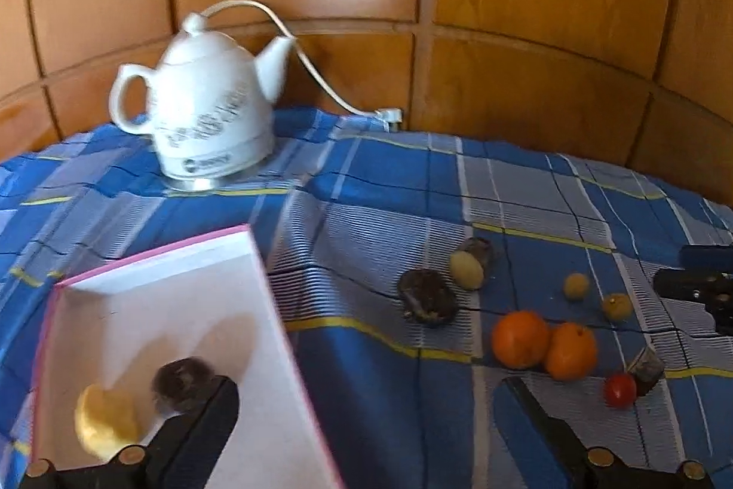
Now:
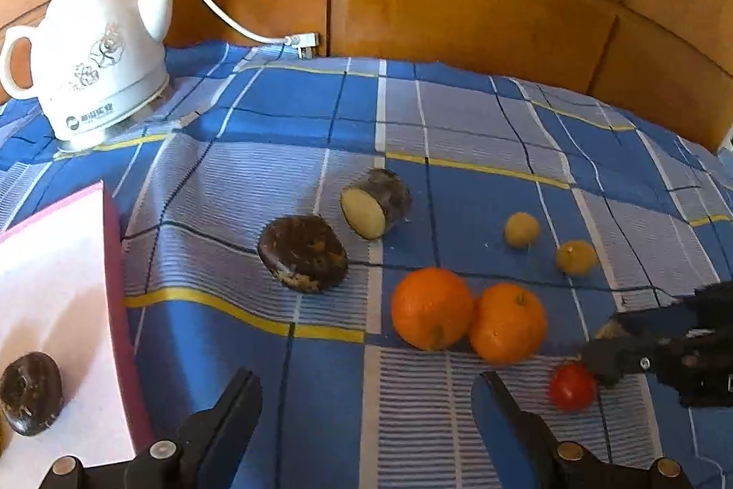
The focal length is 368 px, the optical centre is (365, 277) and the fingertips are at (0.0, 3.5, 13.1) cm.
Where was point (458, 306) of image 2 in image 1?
[540, 336]
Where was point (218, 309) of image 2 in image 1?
[370, 335]
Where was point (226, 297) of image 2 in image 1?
[372, 326]
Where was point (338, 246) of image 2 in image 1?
[452, 293]
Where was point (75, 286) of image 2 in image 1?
[223, 308]
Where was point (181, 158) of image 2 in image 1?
[310, 213]
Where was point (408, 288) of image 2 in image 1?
[505, 324]
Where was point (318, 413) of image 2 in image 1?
[442, 411]
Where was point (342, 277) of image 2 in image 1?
[453, 317]
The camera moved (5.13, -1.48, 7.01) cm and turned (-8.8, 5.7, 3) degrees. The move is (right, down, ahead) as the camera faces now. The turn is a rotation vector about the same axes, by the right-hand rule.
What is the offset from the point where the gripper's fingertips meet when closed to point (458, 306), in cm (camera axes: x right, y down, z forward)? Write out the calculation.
Match in image 1: (540, 336)
Lens distortion: too large to triangulate
Depth ≈ 16.7 cm
Right of the camera = (x − centre x) × depth / focal length = (458 − 365) × 16.7 / 368 = 4.2 cm
Down from the camera = (y − centre y) × depth / focal length = (306 − 277) × 16.7 / 368 = 1.3 cm
From the fingertips = (right, down, depth) − fingertips = (4.2, 1.3, 16.7) − (0.0, 3.5, 13.1) = (4.2, -2.2, 3.6) cm
If I closed now, would that point be between the fingertips? no
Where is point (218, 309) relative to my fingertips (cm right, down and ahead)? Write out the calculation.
Match in image 1: (370, 335)
Lens distortion: small
With the camera's turn undone = (370, 335) rotated by (8.8, -5.7, -3) degrees = (335, 279)
Parallax in x = 335 − 218 = 117 px
Pixels from centre = 335 − 365 = -30 px
Depth = (focal length × move right − pixels from centre × move ahead) / parallax = (368 × 5.13 − (-30) × 7.01) / 117 = (1887.84 − (-210.3)) / 117 = 2098.14 / 117 = 17.9 cm
Right of the camera ≈ -7.6 cm
Down from the camera ≈ 1.6 cm
From the fingertips = (right, down, depth) − fingertips = (-7.6, 1.6, 17.9) − (0.0, 3.5, 13.1) = (-7.6, -1.9, 4.8) cm
If I closed now, would that point be between the fingertips? no
